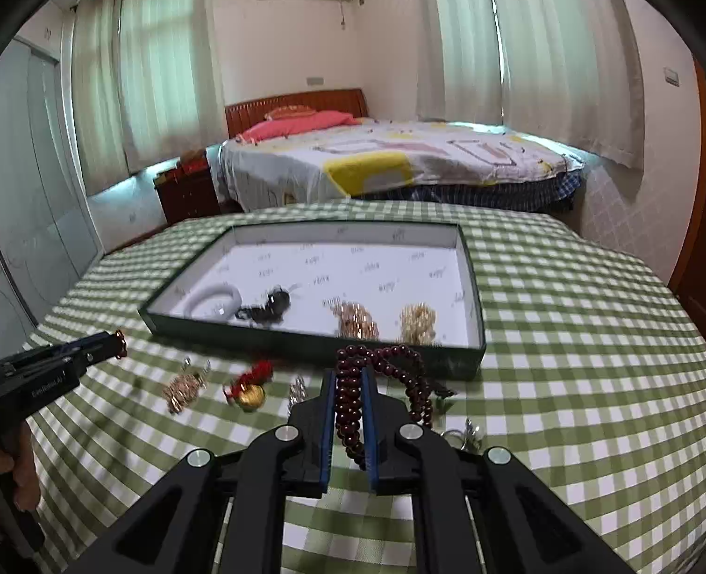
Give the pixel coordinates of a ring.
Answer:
(464,435)

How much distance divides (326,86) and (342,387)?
301.9 cm

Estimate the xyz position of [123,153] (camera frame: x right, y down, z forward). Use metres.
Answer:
(-1.811, -1.117, 1.548)

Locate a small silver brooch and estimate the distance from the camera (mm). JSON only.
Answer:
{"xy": [300, 388], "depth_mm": 193}

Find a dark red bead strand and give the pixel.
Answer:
(352, 406)

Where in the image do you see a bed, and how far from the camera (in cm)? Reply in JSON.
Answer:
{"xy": [403, 163], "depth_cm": 62.5}

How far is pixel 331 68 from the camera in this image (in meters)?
2.242

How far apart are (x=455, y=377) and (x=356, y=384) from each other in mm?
107

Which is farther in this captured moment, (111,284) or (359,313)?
(111,284)

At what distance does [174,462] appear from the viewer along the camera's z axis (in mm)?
145

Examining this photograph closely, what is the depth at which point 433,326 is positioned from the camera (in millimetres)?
241

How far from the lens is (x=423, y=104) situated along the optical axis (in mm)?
1827

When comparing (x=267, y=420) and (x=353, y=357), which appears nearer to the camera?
(x=353, y=357)

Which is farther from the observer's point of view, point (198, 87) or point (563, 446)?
point (198, 87)

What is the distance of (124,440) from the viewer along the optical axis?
0.504 feet

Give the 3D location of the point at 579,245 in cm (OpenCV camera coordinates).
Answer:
(36.2, -7.5, 34.9)

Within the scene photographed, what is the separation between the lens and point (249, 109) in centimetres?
204.2

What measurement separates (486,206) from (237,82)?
237.0 cm

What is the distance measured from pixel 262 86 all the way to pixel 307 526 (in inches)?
112.61

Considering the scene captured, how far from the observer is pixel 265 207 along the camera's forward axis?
106.7cm

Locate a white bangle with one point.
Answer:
[214,303]

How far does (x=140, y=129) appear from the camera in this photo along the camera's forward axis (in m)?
1.554
